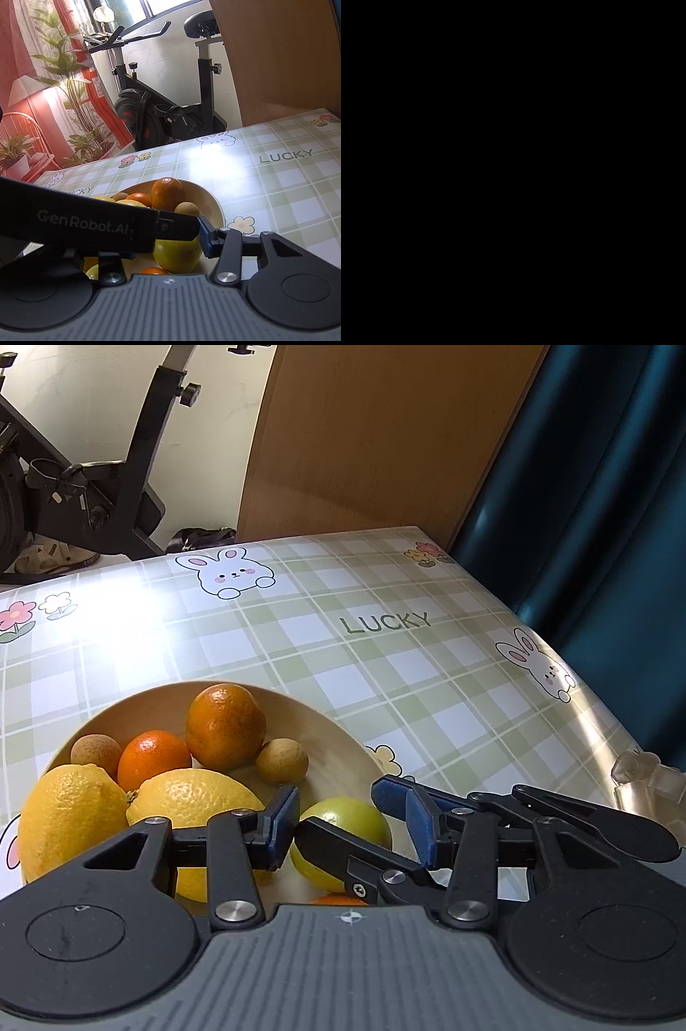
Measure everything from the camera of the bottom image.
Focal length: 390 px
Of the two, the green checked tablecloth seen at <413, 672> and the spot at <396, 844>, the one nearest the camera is the spot at <396, 844>.
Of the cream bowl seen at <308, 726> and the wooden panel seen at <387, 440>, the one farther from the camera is the wooden panel.
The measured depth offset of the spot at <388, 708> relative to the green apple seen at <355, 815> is 12.5 centimeters.
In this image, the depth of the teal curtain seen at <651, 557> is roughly 31.5 centimeters.
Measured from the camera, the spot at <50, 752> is 18.4 centimeters away.
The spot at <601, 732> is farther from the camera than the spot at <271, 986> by 28.7 centimeters.
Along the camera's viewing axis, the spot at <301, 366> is 34.8 centimeters out.
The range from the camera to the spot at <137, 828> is 8.6 centimeters.
